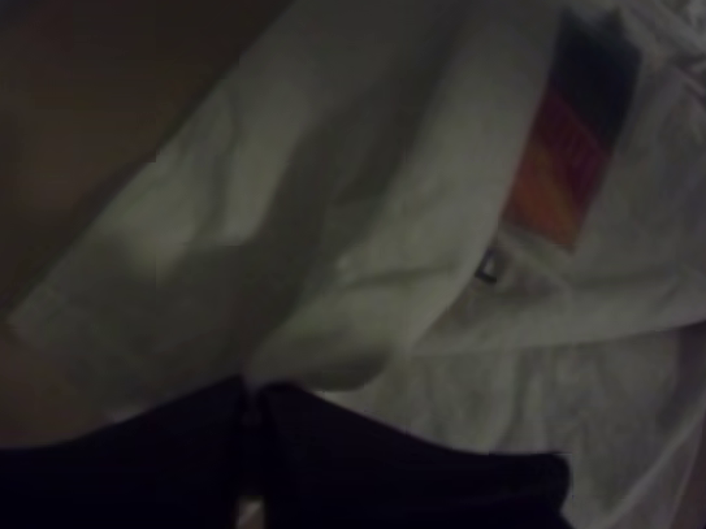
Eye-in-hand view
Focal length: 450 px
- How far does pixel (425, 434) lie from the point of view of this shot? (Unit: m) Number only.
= 0.16
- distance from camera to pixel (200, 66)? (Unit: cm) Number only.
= 22
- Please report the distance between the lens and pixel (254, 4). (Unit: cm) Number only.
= 24
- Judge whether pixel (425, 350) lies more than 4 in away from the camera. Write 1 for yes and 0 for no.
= 1
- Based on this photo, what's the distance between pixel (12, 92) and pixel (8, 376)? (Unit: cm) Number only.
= 19
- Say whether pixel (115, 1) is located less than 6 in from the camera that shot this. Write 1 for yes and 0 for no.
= 0
